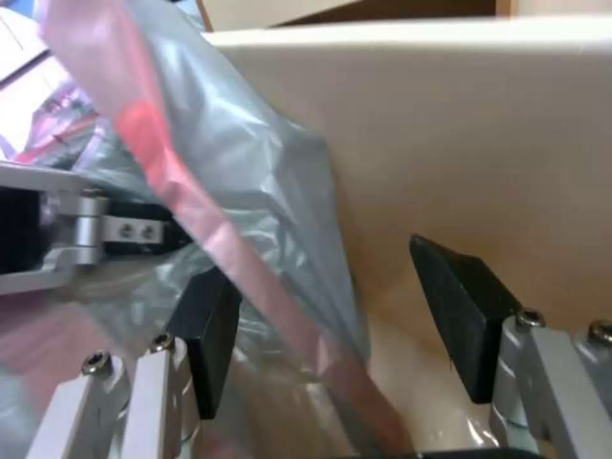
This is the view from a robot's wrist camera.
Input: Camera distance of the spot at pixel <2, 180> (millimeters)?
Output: 132 mm.
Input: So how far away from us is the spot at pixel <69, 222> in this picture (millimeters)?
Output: 149 mm.
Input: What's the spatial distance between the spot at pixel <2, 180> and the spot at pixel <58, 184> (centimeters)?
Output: 1.9 cm.
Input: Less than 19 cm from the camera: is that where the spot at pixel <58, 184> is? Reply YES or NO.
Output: YES.
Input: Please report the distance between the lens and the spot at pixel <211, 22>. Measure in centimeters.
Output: 45.8 cm.
